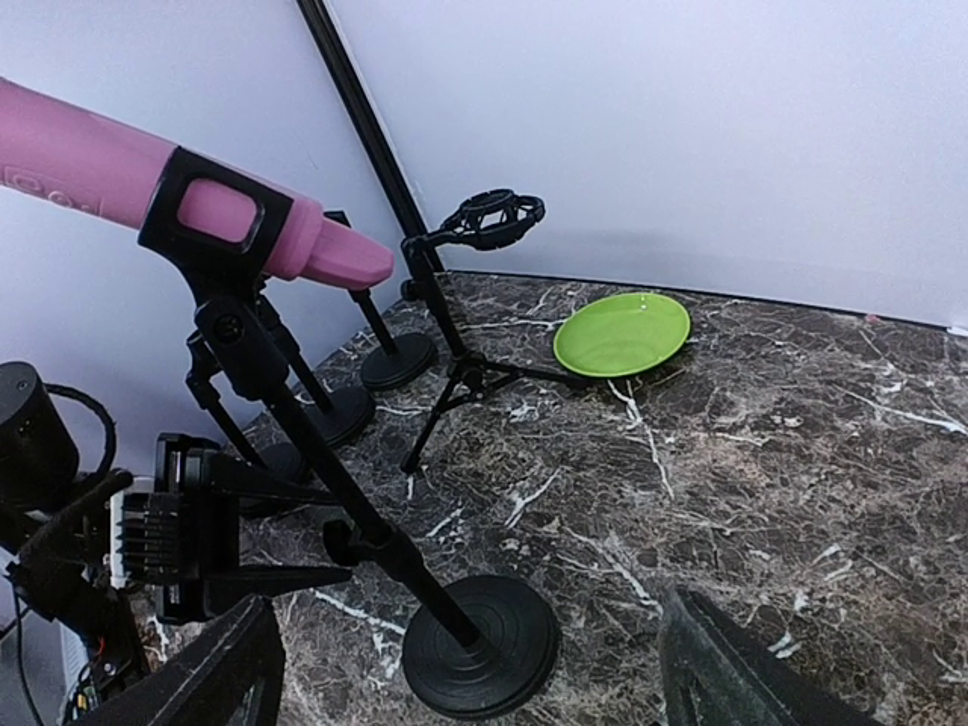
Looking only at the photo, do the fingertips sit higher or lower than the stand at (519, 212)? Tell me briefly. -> The fingertips are lower in the photo.
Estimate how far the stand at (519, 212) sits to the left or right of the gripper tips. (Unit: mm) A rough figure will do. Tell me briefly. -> About 44 mm to the right.
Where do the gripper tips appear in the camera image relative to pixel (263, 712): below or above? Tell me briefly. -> The gripper tips appear above pixel (263, 712) in the camera image.
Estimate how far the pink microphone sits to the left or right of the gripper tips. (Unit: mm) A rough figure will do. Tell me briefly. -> About 126 mm to the left.
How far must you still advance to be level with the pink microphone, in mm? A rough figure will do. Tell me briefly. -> Close to 74 mm.
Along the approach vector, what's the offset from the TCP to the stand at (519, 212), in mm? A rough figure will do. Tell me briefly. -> Looks like 426 mm.
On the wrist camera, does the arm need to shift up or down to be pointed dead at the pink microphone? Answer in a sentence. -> Shift up, then it points at the pink microphone.
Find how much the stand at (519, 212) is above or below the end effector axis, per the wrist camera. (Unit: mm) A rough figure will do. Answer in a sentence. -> It's 12 mm up.
